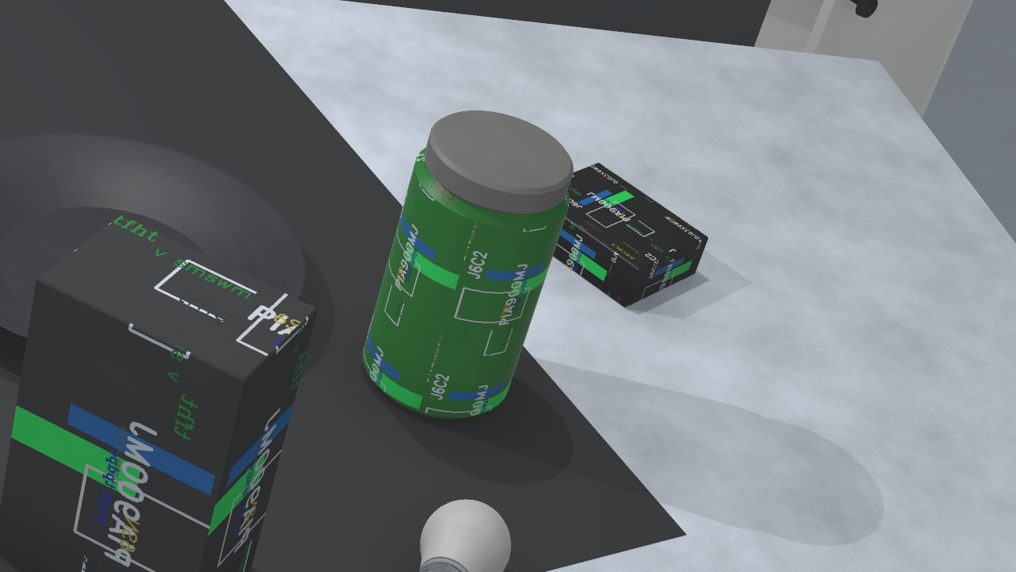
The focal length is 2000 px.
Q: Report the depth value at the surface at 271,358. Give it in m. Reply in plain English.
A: The camera sees the surface at 271,358 at a depth of 0.795m.
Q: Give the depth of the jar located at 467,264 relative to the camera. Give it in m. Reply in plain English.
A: From where the picture was taken, the jar located at 467,264 is about 0.969m away.
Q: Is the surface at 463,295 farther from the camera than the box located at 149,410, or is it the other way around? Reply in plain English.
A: Of the surface at 463,295 and the box located at 149,410, the more remote from the camera is the surface at 463,295.
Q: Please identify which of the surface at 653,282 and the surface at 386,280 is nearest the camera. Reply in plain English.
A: Of the surface at 653,282 and the surface at 386,280, nearest the camera position is the surface at 386,280.
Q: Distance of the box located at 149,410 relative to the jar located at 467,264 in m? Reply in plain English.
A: The estimated distance from the box located at 149,410 to the jar located at 467,264 is 0.218m.
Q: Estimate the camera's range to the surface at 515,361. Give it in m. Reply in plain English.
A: From the lens, the surface at 515,361 is about 1.031m away.
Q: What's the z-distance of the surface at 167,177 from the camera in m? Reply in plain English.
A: The scene depth at the surface at 167,177 is 1.115m.
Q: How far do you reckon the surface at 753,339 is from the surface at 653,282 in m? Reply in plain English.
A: Measured in 3D, the distance from the surface at 753,339 to the surface at 653,282 is 0.067m.
